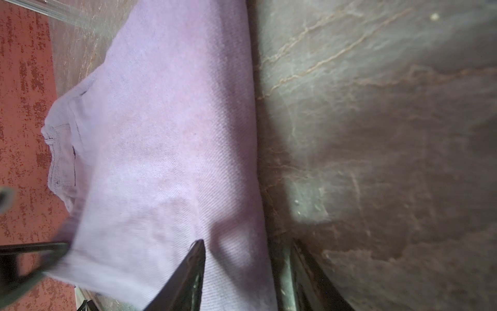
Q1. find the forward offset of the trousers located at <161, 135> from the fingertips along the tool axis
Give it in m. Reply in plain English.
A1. The approach-axis offset between the TCP and the trousers located at <161, 135> is 0.049 m.

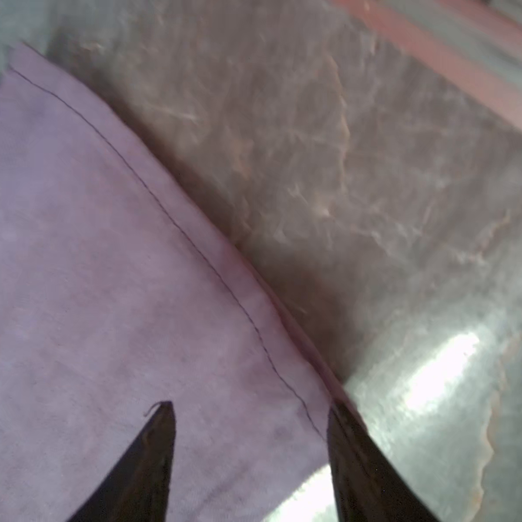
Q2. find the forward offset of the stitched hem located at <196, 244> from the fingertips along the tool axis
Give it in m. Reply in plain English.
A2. The approach-axis offset between the TCP and the stitched hem located at <196, 244> is 0.063 m.

